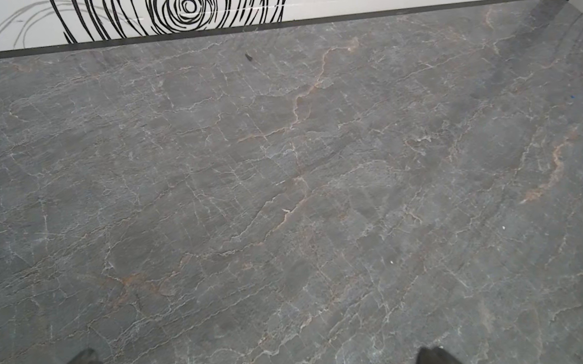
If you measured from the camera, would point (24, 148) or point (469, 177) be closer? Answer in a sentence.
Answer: That would be point (24, 148).
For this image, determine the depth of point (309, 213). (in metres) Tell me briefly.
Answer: 0.332 meters.
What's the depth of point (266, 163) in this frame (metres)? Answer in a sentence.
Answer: I'd estimate 0.352 meters.
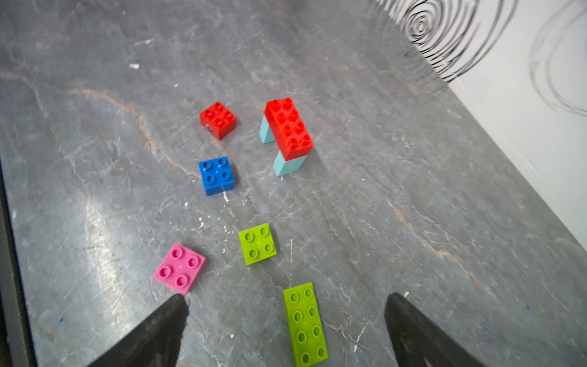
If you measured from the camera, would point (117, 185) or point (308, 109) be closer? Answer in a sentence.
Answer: That would be point (117, 185).
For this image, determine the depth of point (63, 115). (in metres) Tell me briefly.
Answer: 0.224 meters.
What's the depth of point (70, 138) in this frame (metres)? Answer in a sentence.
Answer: I'd estimate 0.217 meters.
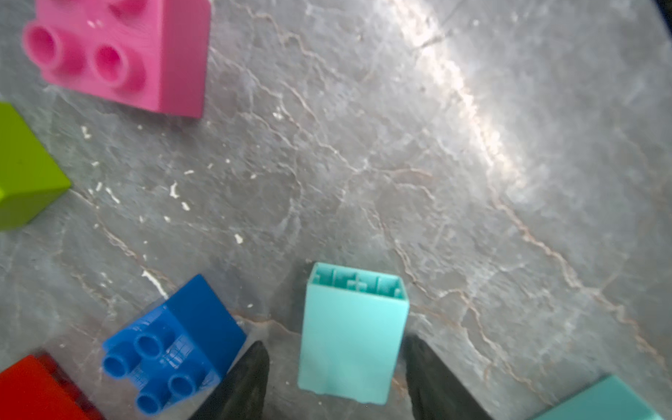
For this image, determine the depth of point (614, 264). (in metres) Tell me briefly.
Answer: 0.081 meters.
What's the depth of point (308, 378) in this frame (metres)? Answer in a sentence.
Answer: I'd estimate 0.084 meters.
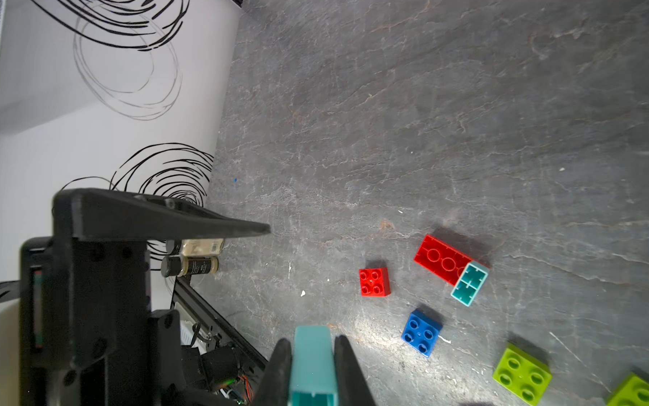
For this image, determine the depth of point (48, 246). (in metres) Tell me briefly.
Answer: 0.095 meters.
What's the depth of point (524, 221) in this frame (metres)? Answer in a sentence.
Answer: I'd estimate 0.245 meters.
